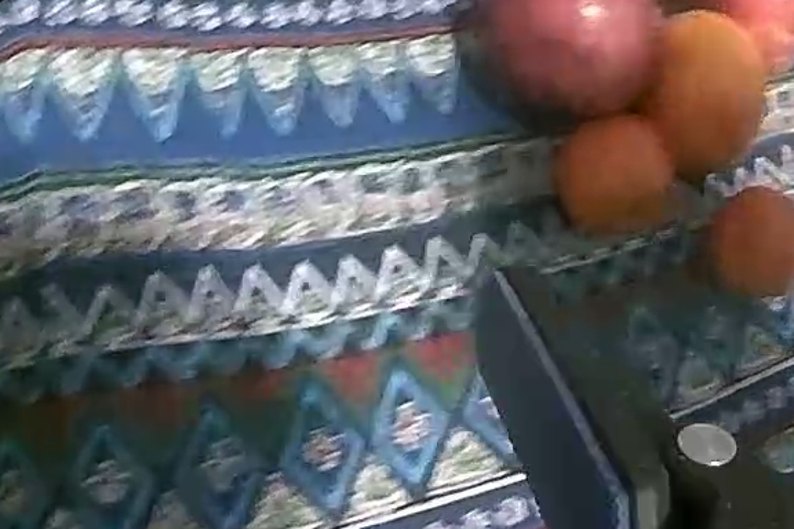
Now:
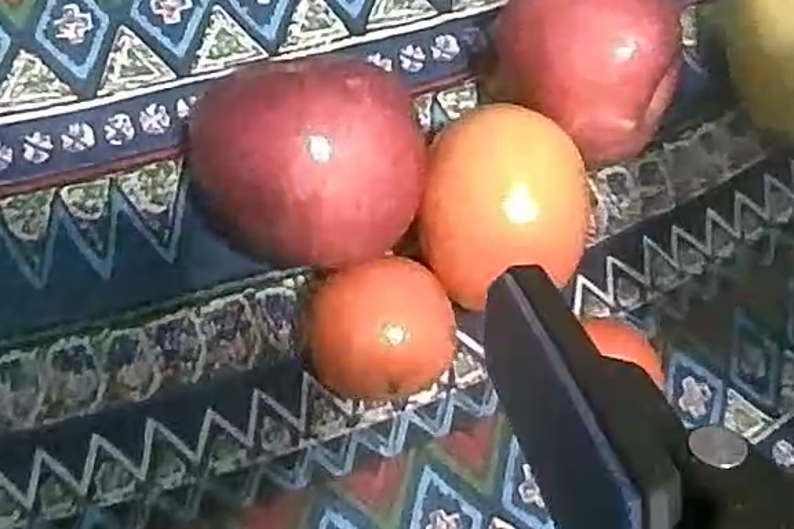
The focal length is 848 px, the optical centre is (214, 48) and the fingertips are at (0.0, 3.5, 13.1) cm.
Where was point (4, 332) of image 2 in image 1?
[321, 155]
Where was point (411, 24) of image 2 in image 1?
out of view
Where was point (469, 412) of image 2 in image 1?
[666, 259]
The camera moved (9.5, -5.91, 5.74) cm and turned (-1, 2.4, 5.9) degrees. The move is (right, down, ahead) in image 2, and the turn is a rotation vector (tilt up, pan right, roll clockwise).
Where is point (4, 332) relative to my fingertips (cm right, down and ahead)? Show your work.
Same point in image 1: (321, 155)
Lens distortion: significant, but it mostly cancels in the depth
With the camera's turn undone = (321, 155) rotated by (1, -2.4, -5.9) degrees = (295, 130)
Shift in x = 295 - 4 = 291 px
Pixels from centre = 295 - 214 = 81 px
Depth = (focal length * move right - pixels from centre * move ahead) / shift = (848 * 9.5 - 81 * 5.74) / 291 = (8056 - 464.94) / 291 = 7591.06 / 291 = 26.1 cm
Right of the camera ≈ -6.9 cm
Down from the camera ≈ 9.3 cm
Offset = (right, down, depth) - fingertips = (-6.9, 9.3, 26.1) - (0.0, 3.5, 13.1) = (-6.9, 5.8, 13.0) cm
Would closing now pinch that exact spot? no
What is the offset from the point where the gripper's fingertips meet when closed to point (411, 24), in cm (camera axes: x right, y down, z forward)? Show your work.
Same point in image 1: out of view, so can't triangulate
Estimated depth ≈ 32.3 cm
Right of the camera = (x - centre x) * depth / focal length = (411 - 214) * 32.3 / 848 = 7.5 cm
Down from the camera = (y - centre y) * depth / focal length = (24 - 48) * 32.3 / 848 = -0.9 cm
Offset = (right, down, depth) - fingertips = (7.5, -0.9, 32.3) - (0.0, 3.5, 13.1) = (7.5, -4.4, 19.2) cm
Would closing now pinch that exact spot? no
